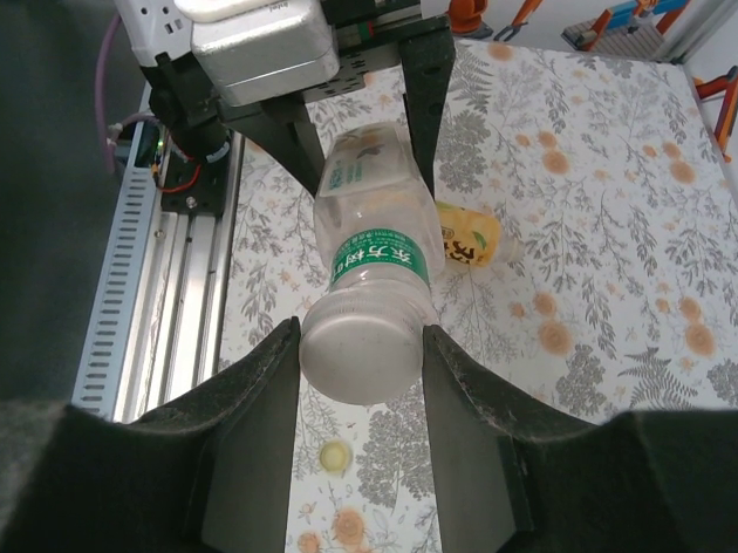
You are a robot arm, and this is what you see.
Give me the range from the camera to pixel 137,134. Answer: 57.2 cm.
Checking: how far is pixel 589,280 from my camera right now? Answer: 58.1 cm.
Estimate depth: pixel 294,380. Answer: 13.0 cm.
